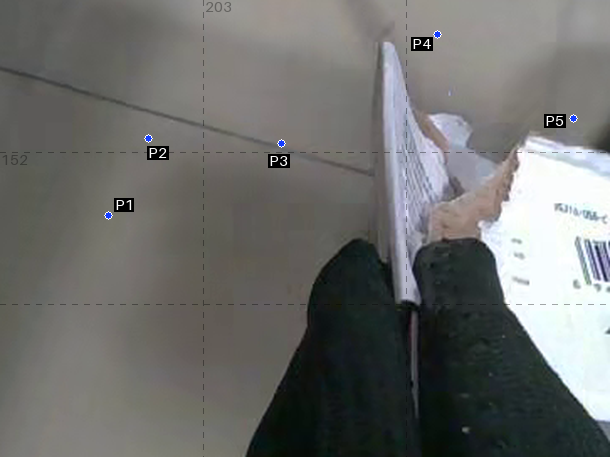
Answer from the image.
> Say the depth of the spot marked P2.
0.667 m
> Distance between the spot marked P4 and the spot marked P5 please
0.174 m
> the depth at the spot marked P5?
0.721 m
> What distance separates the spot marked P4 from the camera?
0.732 m
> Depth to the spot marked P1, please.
0.639 m
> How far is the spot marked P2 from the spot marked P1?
0.086 m
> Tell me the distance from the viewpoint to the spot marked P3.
0.676 m
